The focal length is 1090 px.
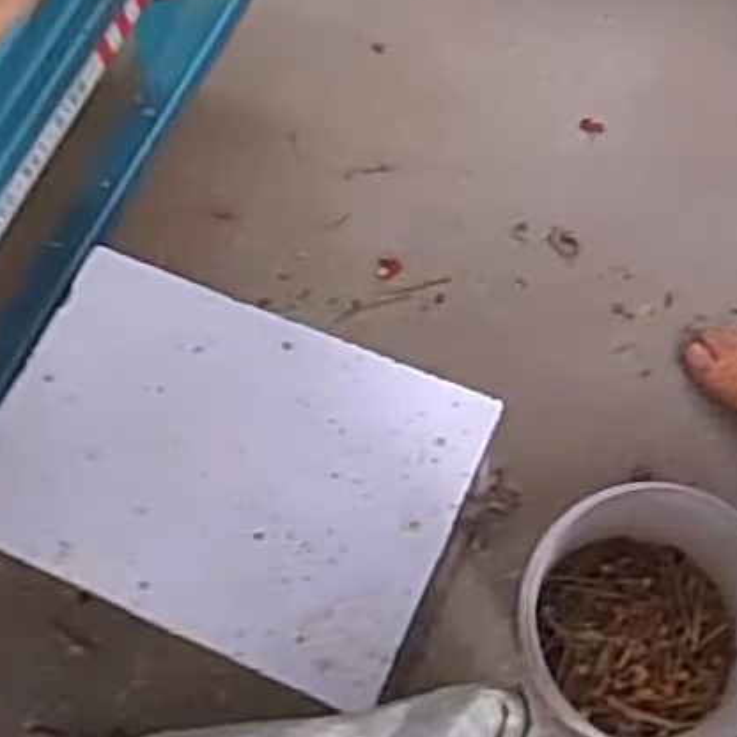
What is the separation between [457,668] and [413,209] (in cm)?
57.4

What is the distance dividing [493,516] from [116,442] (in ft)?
1.746

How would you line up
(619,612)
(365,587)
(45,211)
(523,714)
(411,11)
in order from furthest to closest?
(411,11)
(619,612)
(45,211)
(365,587)
(523,714)

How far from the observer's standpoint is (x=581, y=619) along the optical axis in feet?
3.697

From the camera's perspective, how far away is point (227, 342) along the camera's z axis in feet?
2.884

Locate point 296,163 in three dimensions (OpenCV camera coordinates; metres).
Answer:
(-0.092, -0.269, 1.436)

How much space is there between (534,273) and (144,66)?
0.549m

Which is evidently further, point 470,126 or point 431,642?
point 470,126

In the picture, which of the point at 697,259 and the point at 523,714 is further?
the point at 697,259

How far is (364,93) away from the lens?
146.6 cm

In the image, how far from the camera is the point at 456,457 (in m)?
0.828

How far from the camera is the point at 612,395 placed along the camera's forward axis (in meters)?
1.279

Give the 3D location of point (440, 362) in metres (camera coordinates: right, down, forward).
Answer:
(0.089, -0.008, 1.318)

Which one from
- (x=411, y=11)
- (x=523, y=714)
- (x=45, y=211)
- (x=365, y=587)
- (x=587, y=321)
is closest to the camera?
(x=523, y=714)

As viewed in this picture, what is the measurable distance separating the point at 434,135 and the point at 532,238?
0.203 metres

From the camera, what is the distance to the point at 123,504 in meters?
0.838

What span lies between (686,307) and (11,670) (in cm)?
91.0

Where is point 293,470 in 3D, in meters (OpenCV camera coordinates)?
(-0.057, 0.078, 0.837)

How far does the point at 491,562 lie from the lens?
48.99 inches

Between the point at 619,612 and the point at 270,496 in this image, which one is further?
the point at 619,612

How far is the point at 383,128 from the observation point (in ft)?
4.763

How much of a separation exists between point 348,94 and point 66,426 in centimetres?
76.1

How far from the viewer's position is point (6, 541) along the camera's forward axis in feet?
2.747
